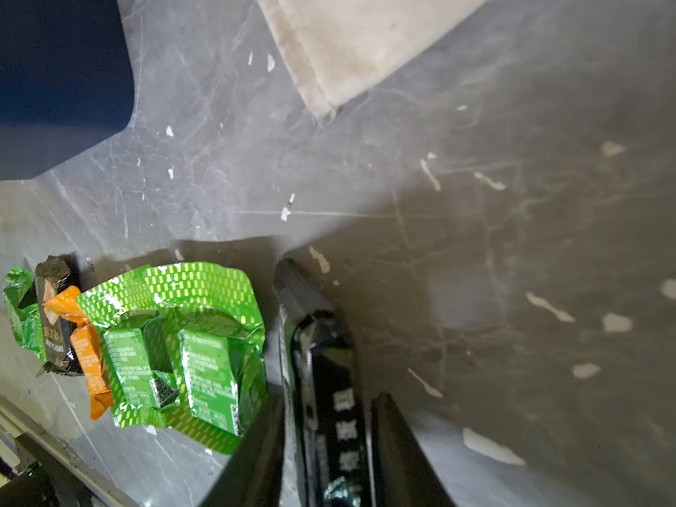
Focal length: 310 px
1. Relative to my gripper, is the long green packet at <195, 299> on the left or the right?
left
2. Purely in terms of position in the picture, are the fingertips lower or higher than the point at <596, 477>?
higher
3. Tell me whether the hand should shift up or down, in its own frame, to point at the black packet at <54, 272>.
down
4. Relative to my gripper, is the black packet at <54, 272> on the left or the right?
left
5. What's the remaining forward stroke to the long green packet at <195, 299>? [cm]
about 4.9 cm
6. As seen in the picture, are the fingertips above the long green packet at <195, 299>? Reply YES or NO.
NO
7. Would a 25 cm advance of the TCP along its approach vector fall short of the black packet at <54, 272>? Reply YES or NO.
NO
